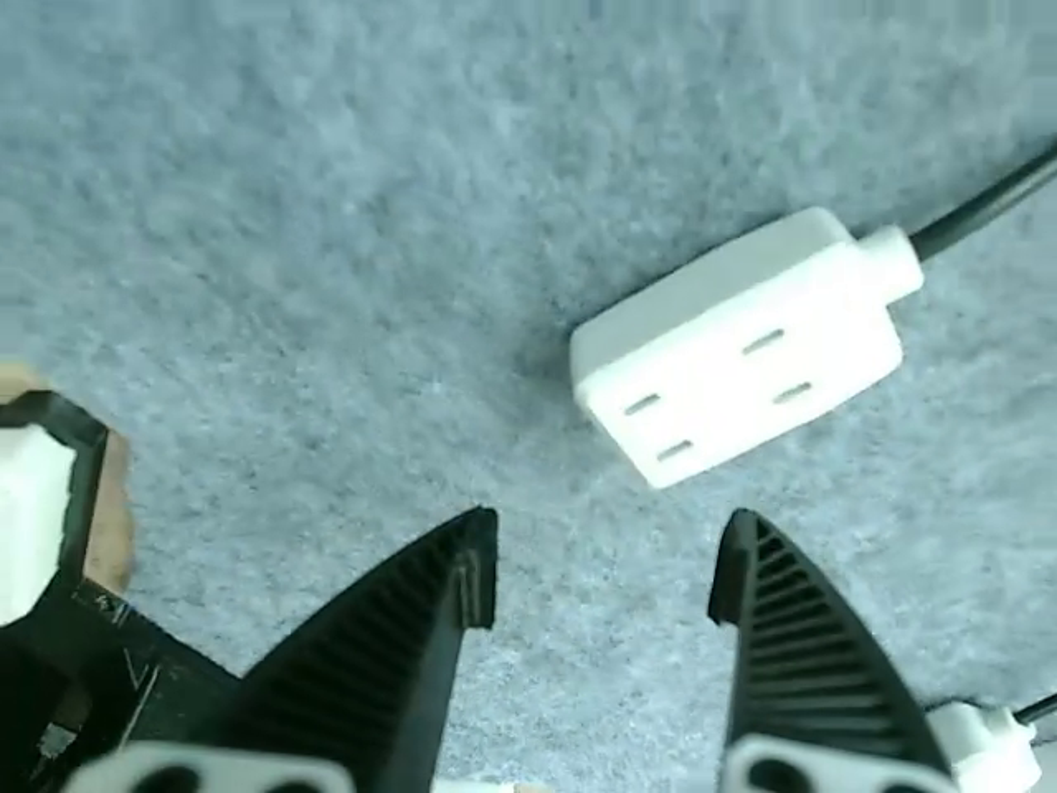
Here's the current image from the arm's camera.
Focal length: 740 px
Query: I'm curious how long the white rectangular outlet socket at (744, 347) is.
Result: 5.9 centimetres.
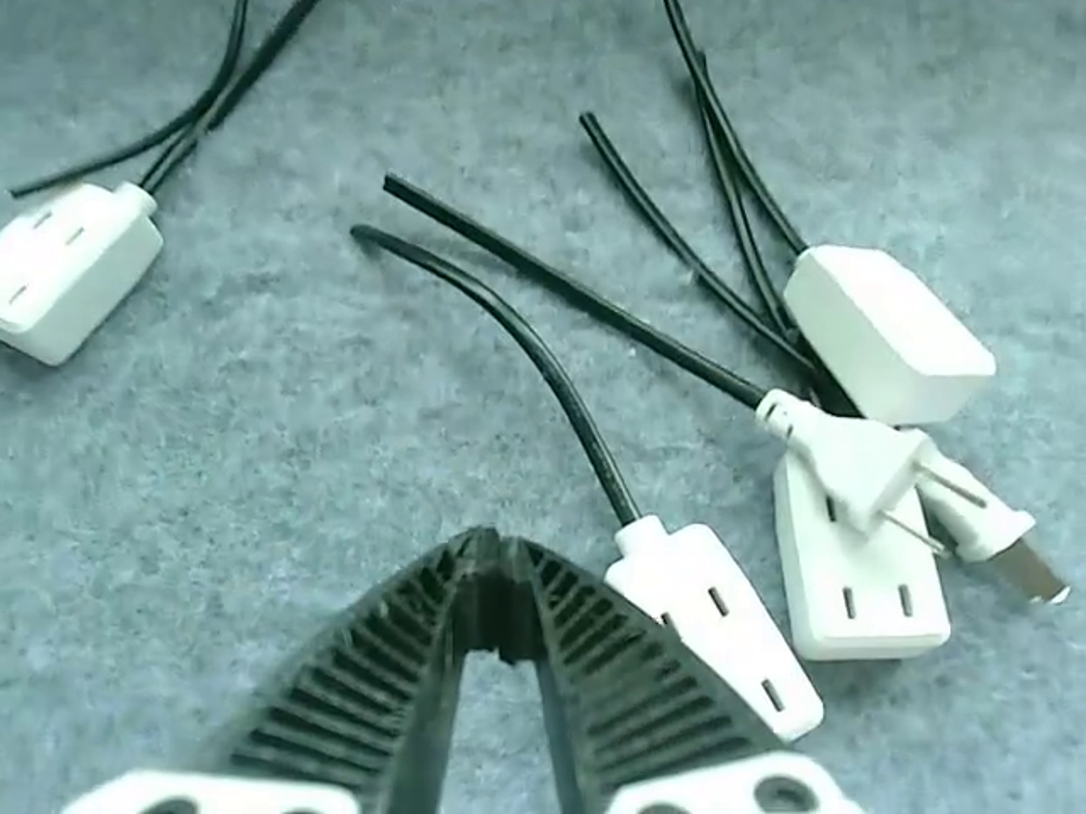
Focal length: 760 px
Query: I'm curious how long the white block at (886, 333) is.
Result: 5.6 centimetres.
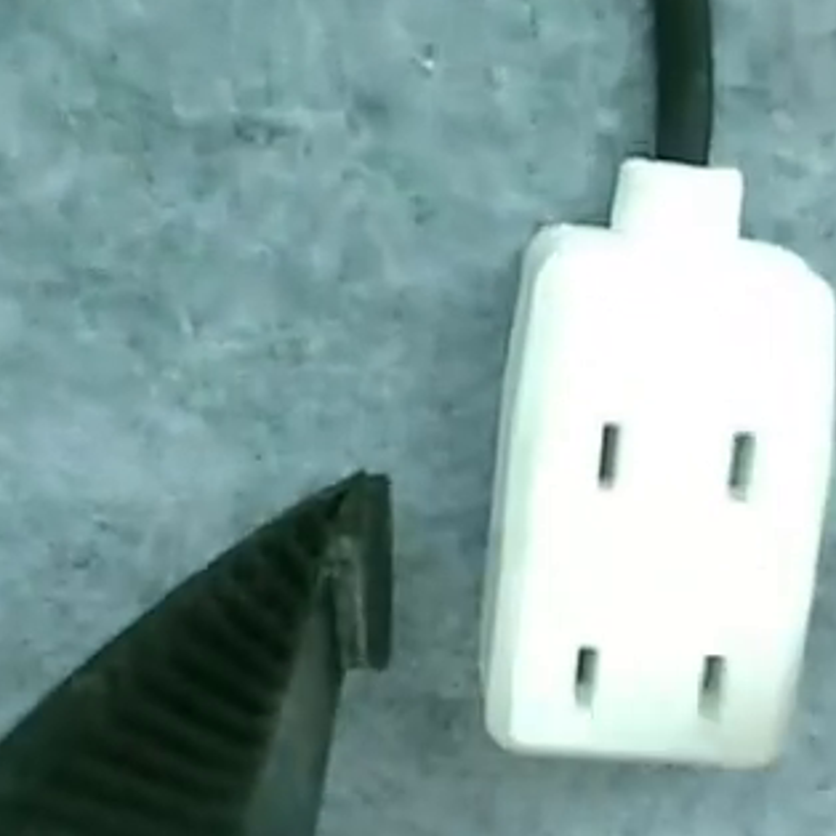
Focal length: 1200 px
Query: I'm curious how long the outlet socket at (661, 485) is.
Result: 5.9 centimetres.
